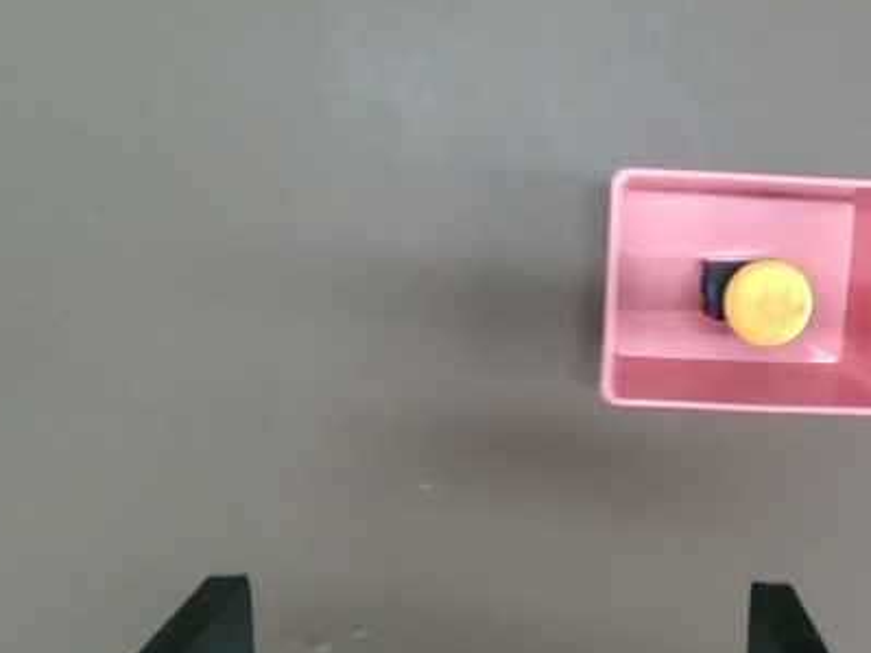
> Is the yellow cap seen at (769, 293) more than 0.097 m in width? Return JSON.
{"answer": false}
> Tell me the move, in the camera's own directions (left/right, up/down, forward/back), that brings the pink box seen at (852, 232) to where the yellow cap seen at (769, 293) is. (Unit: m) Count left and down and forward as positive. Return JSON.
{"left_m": 0.064, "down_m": 0.033, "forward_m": -0.077}
